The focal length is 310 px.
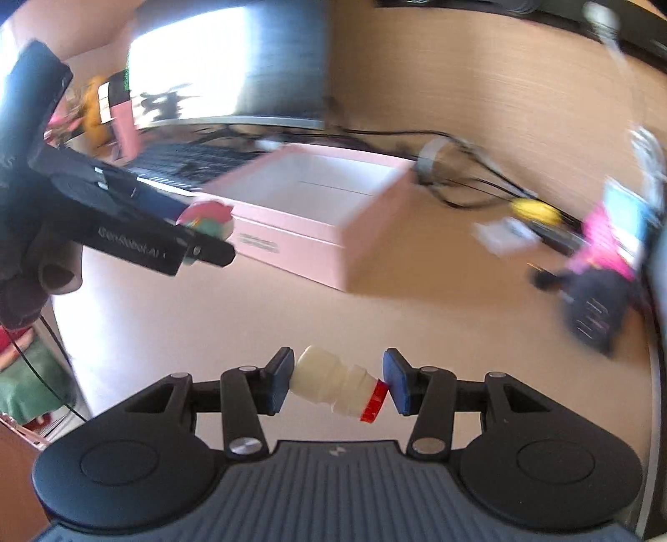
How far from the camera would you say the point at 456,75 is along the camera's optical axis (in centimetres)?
37.1

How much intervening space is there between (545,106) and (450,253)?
267 millimetres

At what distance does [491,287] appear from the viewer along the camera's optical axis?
0.31m

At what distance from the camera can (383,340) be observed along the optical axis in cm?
26.2

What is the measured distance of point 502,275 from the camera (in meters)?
0.32

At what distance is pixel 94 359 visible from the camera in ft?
0.80

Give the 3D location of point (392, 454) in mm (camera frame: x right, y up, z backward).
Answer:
(11, -34, -56)

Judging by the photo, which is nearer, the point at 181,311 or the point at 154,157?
the point at 181,311

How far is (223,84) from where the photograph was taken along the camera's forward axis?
0.50 m

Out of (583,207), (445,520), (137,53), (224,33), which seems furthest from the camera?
(137,53)

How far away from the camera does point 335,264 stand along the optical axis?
28.7cm

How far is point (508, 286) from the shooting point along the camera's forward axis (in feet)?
1.01

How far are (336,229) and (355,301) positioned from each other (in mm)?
73

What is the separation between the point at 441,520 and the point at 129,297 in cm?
37.4

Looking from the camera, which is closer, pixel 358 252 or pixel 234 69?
pixel 358 252

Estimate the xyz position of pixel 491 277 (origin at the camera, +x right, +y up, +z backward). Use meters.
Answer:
(0.172, 0.009, -0.318)

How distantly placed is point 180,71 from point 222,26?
0.19 meters

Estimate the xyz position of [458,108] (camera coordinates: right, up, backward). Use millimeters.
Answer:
(189, 273, -403)

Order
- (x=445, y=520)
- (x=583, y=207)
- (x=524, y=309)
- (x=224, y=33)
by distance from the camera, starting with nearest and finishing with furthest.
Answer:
(x=445, y=520) < (x=524, y=309) < (x=583, y=207) < (x=224, y=33)

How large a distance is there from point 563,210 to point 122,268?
63.5cm

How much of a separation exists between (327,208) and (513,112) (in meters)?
0.31

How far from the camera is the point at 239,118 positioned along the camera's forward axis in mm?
525

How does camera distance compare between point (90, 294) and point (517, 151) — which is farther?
point (517, 151)
